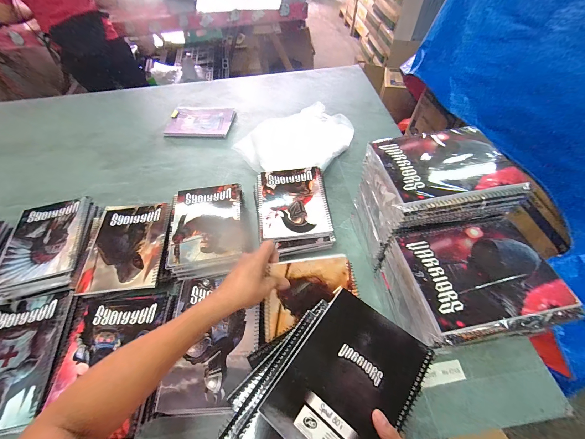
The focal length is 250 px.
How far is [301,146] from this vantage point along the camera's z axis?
784 millimetres

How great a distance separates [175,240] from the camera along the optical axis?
0.538 meters

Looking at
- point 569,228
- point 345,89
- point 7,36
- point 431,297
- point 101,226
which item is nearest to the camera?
point 431,297

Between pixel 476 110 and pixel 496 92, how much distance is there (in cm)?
8.3

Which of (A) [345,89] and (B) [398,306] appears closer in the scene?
(B) [398,306]

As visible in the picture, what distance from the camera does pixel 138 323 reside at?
44.5 centimetres

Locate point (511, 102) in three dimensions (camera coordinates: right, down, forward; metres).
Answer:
(0.778, -0.418, 0.899)

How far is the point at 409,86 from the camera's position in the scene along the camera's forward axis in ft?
5.265

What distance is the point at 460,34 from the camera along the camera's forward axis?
970 mm

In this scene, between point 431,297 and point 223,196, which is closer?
point 431,297

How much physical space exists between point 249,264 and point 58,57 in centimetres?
237.7

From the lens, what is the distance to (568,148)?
76.0 centimetres

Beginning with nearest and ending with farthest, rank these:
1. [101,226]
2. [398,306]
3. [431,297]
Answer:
[431,297], [398,306], [101,226]

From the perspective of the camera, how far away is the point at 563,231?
72.5 centimetres

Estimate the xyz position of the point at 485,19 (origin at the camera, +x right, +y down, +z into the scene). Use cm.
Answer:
(69.7, -72.0, 91.1)

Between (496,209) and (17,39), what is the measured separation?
300.2 centimetres

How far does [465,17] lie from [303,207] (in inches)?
40.27

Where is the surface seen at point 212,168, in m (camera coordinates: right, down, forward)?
(-0.248, -0.159, 0.782)

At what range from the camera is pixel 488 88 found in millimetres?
951

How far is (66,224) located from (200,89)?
74.5 centimetres

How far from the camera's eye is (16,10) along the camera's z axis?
4.458 ft

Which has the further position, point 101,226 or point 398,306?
point 101,226

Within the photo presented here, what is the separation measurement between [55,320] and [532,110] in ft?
4.595
